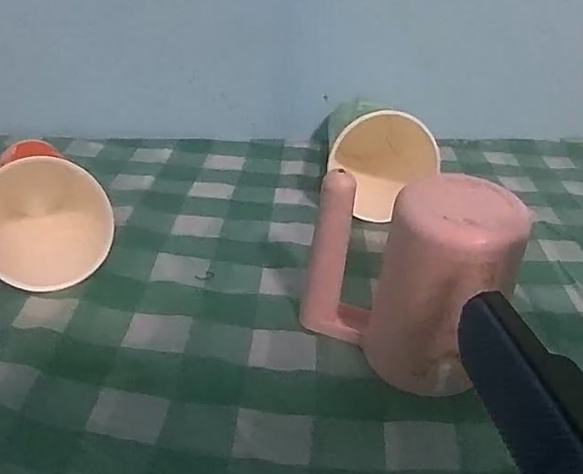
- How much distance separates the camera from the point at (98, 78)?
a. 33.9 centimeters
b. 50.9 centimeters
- b.
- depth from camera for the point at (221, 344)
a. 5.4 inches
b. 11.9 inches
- b.
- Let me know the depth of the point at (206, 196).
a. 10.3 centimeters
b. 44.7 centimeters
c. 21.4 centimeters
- b.
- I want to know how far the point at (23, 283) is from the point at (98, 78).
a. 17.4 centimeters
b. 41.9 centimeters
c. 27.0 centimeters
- c.
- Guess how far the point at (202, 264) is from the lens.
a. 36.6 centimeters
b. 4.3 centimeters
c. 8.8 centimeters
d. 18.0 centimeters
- a.
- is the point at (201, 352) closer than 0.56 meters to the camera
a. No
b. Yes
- b.
